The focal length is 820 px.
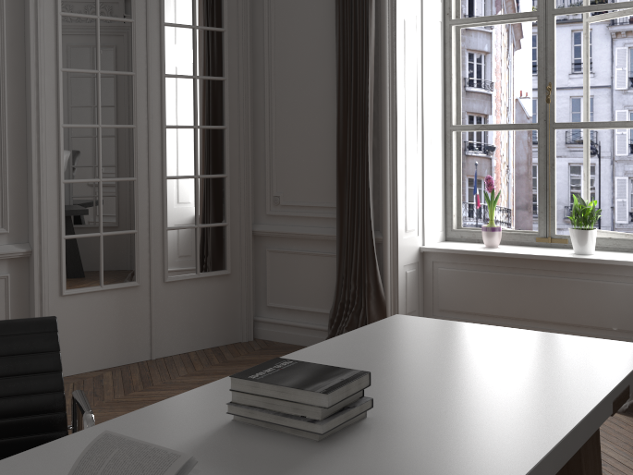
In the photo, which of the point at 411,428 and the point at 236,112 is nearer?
the point at 411,428

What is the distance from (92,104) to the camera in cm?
493

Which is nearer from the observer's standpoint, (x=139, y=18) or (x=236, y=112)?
(x=139, y=18)

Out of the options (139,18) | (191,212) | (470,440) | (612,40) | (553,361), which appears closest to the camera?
(470,440)

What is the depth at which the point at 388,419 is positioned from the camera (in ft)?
6.20

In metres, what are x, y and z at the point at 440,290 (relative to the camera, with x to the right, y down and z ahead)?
(0.82, 0.35, 5.49)

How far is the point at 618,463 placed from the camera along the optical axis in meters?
3.60

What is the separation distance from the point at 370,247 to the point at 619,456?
2031mm

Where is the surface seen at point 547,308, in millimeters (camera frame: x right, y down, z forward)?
(1421, 430, 5093)

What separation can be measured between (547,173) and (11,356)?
13.1 feet

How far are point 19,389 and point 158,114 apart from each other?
335cm

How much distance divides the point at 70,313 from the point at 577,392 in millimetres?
3590

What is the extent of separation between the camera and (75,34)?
4.82m

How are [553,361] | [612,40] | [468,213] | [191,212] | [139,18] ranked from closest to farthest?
[553,361] < [139,18] < [191,212] < [612,40] < [468,213]

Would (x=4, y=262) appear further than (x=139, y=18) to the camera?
No

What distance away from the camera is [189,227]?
5443mm

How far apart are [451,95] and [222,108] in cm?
159

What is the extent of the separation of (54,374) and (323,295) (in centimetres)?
351

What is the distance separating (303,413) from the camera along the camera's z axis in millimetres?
1773

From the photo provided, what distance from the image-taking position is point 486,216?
8.44m

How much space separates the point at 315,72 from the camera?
215 inches

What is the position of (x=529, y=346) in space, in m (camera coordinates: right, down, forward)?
(0.65, 0.33, 2.54)

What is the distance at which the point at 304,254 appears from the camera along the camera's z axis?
18.5 feet
